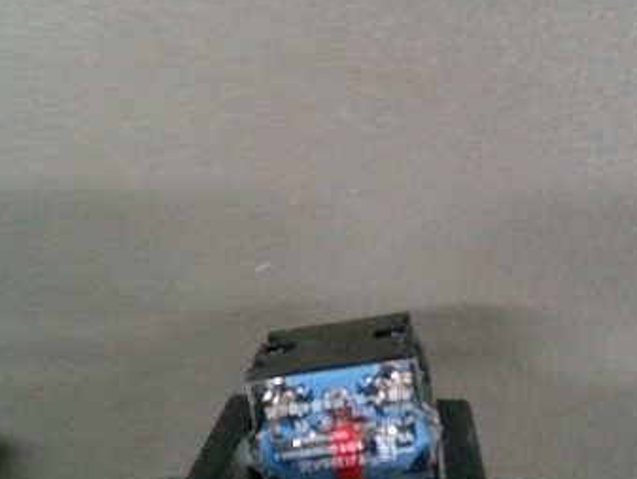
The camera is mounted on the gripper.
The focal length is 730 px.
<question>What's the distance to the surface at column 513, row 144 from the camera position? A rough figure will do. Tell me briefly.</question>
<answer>About 19 cm.</answer>
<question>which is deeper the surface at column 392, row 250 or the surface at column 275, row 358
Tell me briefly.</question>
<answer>It's the surface at column 392, row 250.</answer>
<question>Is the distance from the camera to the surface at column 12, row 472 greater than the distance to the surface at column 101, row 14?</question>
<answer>yes</answer>
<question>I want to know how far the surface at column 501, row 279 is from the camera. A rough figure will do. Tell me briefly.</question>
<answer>About 20 cm.</answer>
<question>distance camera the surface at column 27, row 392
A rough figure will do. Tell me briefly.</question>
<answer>Close to 22 cm.</answer>
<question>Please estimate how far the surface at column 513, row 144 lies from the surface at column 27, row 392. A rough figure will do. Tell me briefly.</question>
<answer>About 15 cm, straight-line.</answer>
